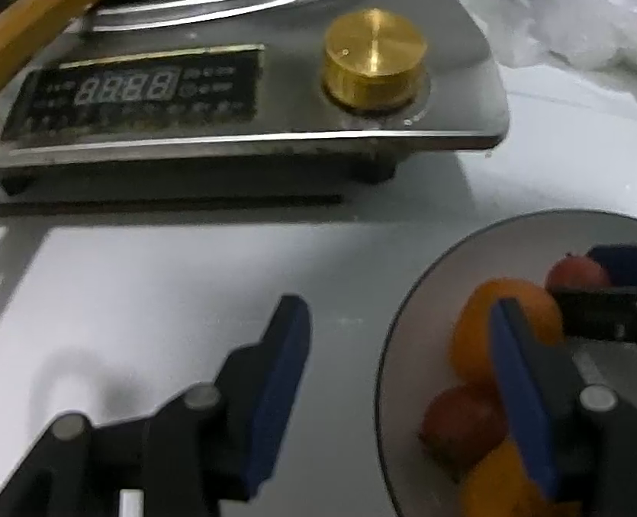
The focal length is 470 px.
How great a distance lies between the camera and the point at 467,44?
0.634ft

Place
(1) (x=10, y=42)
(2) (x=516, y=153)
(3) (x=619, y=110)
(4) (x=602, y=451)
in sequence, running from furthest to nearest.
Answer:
(3) (x=619, y=110) → (2) (x=516, y=153) → (1) (x=10, y=42) → (4) (x=602, y=451)

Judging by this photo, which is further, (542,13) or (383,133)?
(542,13)

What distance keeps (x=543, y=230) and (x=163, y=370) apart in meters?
0.164

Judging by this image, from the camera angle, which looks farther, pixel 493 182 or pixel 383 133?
pixel 493 182

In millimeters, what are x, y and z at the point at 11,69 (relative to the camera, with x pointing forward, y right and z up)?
(155, -134, 72)

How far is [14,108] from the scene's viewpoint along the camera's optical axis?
18.7 cm

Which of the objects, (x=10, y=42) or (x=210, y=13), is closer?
(x=10, y=42)

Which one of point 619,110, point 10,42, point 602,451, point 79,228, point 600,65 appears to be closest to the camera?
point 602,451

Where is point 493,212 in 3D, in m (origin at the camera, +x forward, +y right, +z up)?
(0.227, 0.089, 0.023)

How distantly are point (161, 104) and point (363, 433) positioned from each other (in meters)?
0.149

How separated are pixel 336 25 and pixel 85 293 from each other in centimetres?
16.3

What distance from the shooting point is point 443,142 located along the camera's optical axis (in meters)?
0.170

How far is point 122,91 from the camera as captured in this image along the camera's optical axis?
0.184m

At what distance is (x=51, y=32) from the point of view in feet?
0.567

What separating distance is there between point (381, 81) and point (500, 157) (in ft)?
0.439

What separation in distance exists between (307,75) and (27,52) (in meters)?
0.128

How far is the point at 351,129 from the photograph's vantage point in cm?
16.9

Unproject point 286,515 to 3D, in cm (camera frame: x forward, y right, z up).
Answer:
(13.9, -1.4, -8.6)

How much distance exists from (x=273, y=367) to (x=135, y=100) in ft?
0.461

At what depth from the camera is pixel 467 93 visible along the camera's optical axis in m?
0.177

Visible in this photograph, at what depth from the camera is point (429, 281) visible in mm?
161

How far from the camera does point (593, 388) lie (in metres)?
0.073
